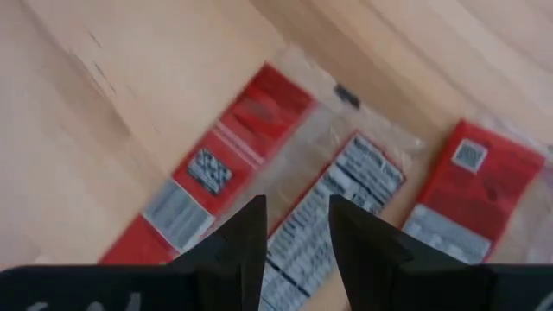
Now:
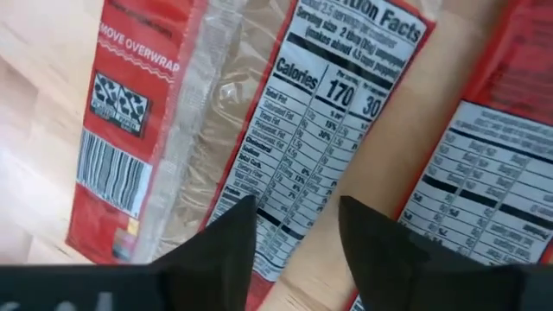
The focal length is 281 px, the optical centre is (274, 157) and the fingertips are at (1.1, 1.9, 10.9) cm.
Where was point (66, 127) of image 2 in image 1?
[141, 167]
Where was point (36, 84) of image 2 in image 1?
[132, 130]
